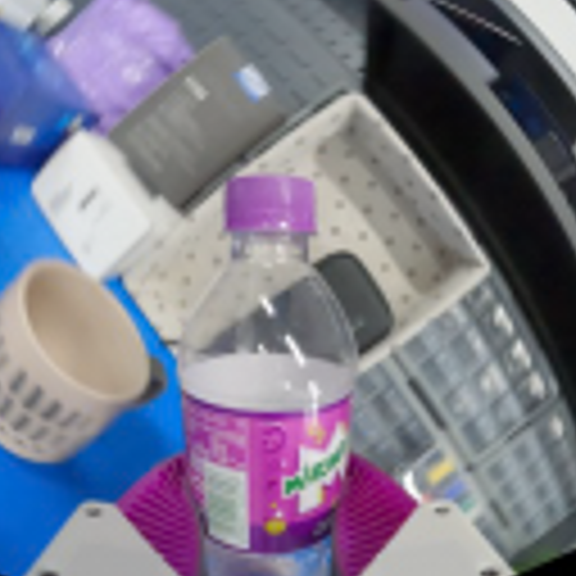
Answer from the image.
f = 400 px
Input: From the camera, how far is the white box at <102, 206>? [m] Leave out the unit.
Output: 0.371
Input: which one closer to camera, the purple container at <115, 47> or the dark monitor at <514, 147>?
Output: dark monitor
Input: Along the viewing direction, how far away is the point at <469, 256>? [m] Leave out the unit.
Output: 0.412
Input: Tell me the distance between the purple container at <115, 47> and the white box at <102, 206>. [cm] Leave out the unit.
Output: 24.3
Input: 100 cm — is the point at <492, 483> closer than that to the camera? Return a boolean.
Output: true
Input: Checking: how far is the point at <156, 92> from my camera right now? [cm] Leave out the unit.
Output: 41.2
